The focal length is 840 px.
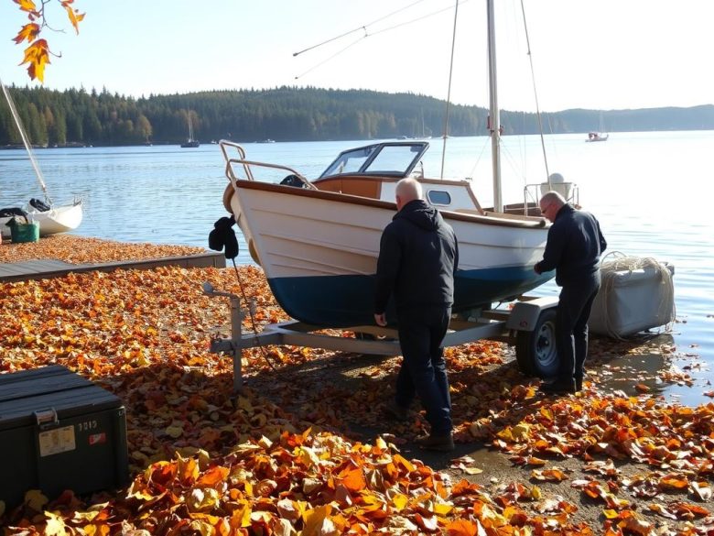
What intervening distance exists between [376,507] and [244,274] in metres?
12.0

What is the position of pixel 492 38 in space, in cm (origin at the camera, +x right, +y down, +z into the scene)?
(203, -346, 1278)

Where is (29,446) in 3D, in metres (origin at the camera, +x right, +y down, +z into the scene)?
(-1.85, 1.01, 4.73)

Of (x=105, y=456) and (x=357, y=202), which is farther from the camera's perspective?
(x=357, y=202)

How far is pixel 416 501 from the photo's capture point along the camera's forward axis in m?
4.90

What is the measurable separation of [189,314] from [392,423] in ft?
16.9

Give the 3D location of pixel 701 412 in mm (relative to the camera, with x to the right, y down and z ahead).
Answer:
(2970, 1247, 7358)

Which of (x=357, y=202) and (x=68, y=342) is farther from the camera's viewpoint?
(x=68, y=342)

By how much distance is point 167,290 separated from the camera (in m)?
13.2

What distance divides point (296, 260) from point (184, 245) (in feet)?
63.8

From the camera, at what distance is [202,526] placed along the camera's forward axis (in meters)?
4.21

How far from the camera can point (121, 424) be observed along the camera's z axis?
5.06 meters

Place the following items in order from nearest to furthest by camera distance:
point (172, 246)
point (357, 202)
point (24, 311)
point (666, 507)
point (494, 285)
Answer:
point (666, 507)
point (357, 202)
point (494, 285)
point (24, 311)
point (172, 246)

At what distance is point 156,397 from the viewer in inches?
287

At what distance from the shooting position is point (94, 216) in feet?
130

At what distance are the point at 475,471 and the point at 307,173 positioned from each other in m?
65.3

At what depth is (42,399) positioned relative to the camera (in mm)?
5102

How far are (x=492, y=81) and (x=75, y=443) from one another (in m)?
9.63

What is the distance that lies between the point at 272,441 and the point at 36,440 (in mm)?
1811

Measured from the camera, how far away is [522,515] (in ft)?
16.5

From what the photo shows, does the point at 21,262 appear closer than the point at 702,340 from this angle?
No

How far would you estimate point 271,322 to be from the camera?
1146 centimetres

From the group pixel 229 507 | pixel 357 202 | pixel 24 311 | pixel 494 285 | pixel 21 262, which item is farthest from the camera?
pixel 21 262
